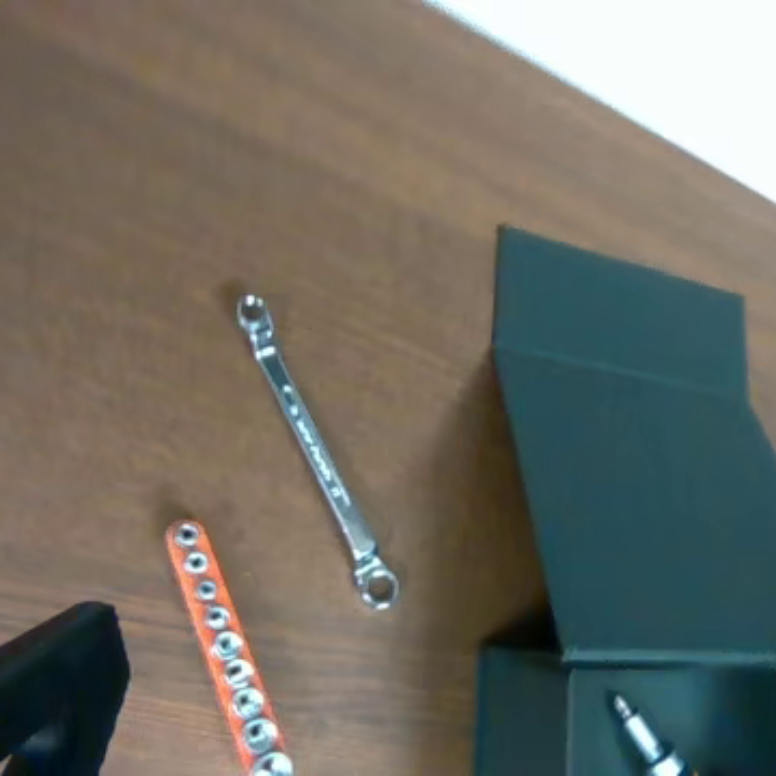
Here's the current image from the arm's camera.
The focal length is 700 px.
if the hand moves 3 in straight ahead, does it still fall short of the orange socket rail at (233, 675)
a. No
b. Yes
b. Yes
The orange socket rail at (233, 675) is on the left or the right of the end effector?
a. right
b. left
b. left
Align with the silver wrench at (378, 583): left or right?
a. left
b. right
a. left
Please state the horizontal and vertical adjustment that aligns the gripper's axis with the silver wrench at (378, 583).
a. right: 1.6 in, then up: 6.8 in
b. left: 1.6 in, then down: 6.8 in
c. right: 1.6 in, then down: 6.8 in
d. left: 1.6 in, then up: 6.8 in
b. left: 1.6 in, then down: 6.8 in
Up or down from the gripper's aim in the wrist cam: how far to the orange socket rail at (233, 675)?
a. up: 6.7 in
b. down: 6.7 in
b. down: 6.7 in
